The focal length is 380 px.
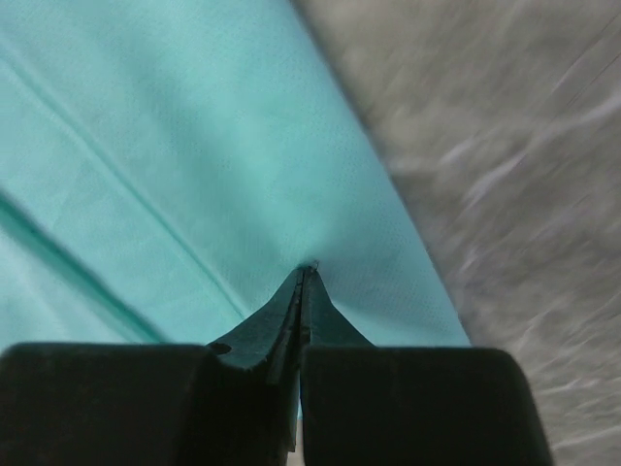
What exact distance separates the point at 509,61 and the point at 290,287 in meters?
0.091

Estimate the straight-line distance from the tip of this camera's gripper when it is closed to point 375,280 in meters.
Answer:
0.028

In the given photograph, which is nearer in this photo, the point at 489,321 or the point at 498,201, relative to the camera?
the point at 498,201

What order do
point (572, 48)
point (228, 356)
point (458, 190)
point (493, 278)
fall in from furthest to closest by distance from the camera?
1. point (493, 278)
2. point (458, 190)
3. point (572, 48)
4. point (228, 356)

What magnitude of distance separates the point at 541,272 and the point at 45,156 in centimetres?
18.6

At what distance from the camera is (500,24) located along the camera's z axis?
0.327 ft

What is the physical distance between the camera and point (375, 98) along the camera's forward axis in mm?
112

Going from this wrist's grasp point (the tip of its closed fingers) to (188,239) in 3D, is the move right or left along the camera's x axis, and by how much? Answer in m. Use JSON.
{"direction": "left", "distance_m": 0.044}

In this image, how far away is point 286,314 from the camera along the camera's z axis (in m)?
0.098

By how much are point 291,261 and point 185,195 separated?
0.151 ft

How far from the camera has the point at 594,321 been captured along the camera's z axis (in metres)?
0.161

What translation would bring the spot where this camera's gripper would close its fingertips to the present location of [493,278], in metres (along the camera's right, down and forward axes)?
(0.075, 0.000, 0.001)

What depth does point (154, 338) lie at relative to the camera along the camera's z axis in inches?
7.11

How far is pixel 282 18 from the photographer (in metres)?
0.101

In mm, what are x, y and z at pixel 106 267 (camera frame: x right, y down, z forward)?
(-88, 15, 157)

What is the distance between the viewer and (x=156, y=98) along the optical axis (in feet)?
0.382

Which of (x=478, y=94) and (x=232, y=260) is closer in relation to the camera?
(x=478, y=94)

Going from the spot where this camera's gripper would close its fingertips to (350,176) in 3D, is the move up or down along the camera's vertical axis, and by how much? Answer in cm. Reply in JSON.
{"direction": "up", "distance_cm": 3.6}

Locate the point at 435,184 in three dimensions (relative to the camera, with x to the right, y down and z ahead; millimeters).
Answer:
(39, -15, 128)

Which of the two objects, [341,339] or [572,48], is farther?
[572,48]

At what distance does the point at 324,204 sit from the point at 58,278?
0.394 feet

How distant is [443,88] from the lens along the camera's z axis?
0.358ft

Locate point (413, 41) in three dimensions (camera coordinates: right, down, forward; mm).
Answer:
(26, -51, 102)

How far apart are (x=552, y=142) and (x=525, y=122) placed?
12mm

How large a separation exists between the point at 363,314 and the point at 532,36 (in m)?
0.114

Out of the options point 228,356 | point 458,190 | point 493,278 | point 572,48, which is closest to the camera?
point 228,356

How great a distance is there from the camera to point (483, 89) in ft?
0.358
